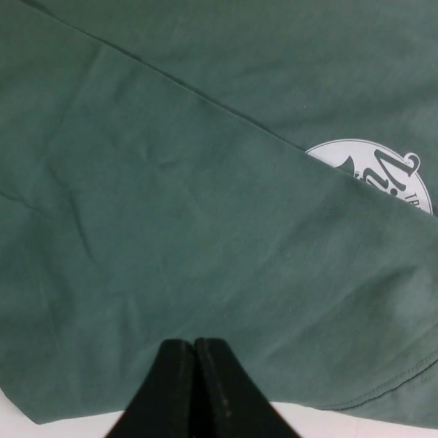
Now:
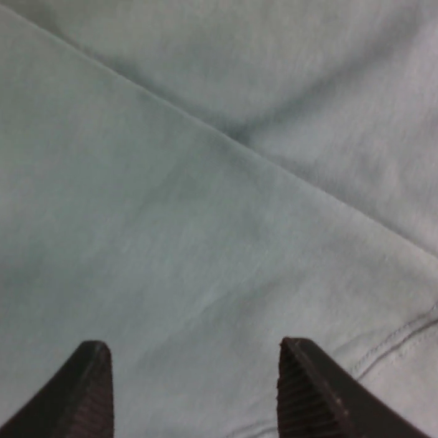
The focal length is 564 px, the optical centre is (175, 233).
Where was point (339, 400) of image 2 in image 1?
on the gripper
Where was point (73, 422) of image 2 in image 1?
on the gripper
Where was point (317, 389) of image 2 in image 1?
on the gripper
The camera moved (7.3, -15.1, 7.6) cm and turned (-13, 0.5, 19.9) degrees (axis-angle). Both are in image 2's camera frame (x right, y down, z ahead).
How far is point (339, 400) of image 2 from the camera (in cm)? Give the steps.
Match in image 1: it moves with the camera, so can't triangulate
Depth by eye ≈ 8.8 cm
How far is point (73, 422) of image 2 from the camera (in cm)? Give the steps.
Match in image 1: it moves with the camera, so can't triangulate
Depth by eye ≈ 8.6 cm
